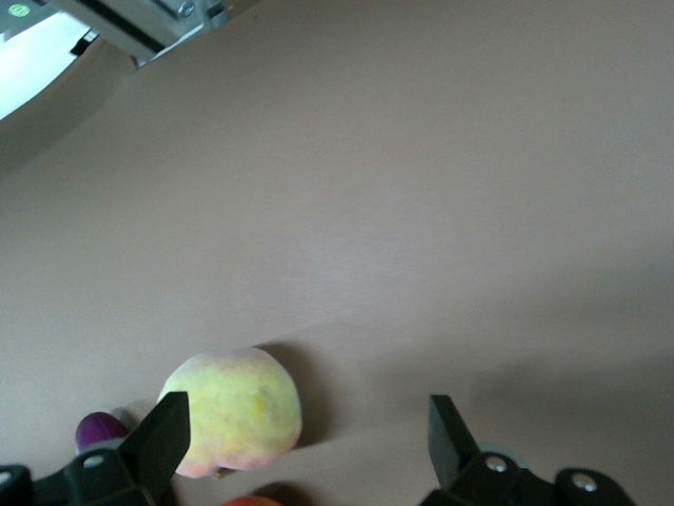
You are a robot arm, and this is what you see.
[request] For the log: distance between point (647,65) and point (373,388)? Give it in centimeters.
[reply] Around 23.0 centimeters
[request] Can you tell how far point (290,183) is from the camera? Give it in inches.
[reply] Around 10.9 inches
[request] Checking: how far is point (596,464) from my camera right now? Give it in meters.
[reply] Around 0.207 meters
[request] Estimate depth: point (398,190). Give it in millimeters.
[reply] Around 251 millimeters
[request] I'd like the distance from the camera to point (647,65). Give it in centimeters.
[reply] Around 20.9 centimeters
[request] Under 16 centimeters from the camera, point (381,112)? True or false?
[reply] False
